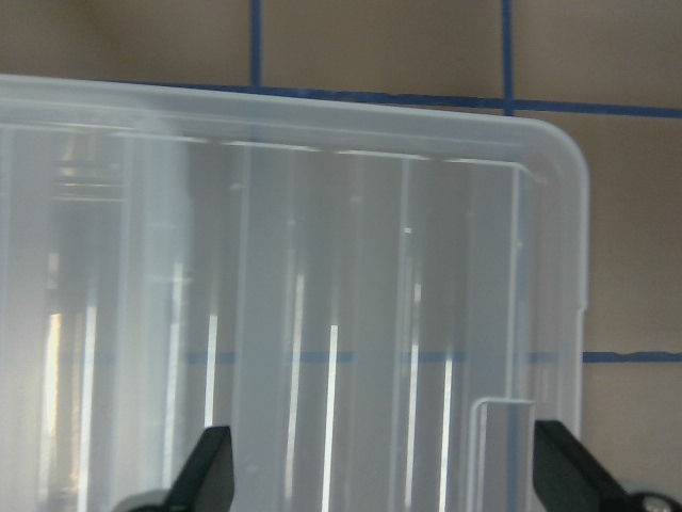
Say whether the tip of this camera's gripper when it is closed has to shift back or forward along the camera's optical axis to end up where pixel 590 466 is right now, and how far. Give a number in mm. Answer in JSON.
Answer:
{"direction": "back", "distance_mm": 43}

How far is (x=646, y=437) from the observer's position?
47.1 centimetres

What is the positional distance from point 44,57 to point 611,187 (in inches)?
20.93

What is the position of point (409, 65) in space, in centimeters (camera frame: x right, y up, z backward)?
(6.3, 17.8, -46.0)

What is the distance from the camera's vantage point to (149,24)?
440 mm

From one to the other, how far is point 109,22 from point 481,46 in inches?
13.36

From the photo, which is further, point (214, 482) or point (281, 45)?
point (281, 45)

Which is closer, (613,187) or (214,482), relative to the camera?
(214,482)

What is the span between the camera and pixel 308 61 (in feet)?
1.480

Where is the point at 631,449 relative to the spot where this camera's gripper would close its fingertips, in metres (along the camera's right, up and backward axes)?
(0.263, -0.125, -0.309)

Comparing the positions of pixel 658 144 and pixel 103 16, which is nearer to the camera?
pixel 103 16

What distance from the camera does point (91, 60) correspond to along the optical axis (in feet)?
1.421

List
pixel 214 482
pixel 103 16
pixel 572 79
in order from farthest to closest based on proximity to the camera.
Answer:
1. pixel 572 79
2. pixel 103 16
3. pixel 214 482

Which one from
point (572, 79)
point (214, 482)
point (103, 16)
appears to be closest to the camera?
point (214, 482)

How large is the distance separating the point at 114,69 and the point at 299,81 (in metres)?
0.162

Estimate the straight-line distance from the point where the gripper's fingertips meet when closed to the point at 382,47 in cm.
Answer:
39.1

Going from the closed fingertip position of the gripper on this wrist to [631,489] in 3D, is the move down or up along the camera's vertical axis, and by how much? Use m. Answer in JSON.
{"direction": "down", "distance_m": 0.162}

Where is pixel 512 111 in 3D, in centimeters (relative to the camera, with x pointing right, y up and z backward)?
(16.1, 13.9, -46.9)

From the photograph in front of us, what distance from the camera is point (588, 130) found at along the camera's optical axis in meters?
0.474

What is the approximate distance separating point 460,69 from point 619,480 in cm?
41.7

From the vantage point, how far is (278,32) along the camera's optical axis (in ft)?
1.476

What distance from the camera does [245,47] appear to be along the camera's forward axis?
1.464 feet

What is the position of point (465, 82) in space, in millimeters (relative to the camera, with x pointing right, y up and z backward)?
(115, 164, -464)

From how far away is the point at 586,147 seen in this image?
47.4 centimetres

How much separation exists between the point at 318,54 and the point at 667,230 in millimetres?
374

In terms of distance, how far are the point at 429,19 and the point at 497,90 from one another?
9.1 cm

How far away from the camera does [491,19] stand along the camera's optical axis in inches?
18.40
